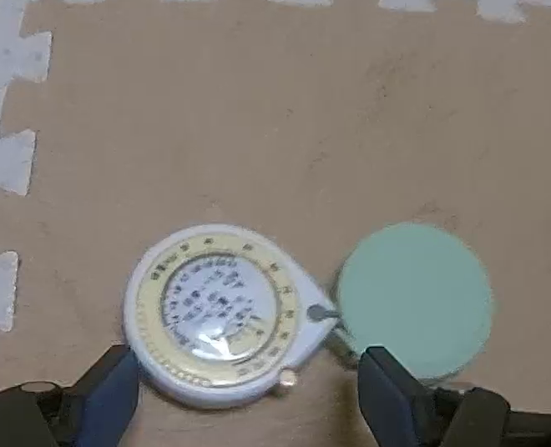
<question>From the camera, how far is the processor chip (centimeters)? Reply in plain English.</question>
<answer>I can't see the processor chip here.</answer>
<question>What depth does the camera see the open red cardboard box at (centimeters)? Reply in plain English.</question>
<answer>The camera can't see the open red cardboard box from here.</answer>
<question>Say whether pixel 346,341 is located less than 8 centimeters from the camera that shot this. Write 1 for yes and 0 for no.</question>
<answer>0</answer>
